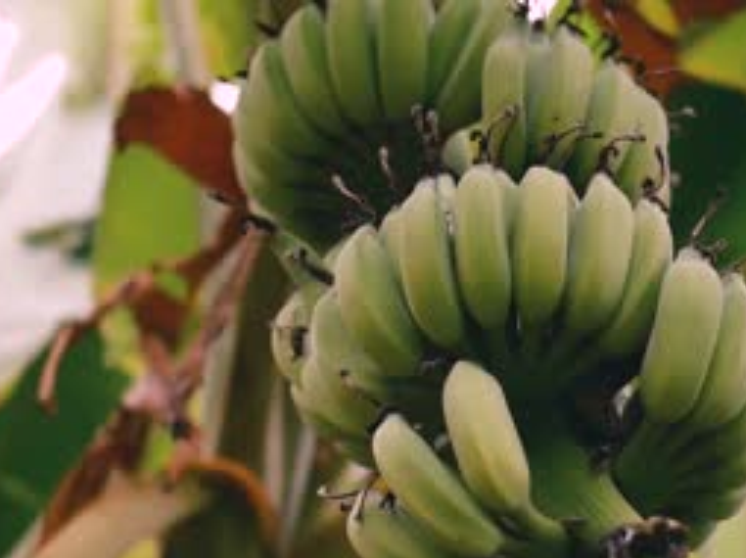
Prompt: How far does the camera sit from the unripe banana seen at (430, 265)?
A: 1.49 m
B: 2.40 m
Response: A

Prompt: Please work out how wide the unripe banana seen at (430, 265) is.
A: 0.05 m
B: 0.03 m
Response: B

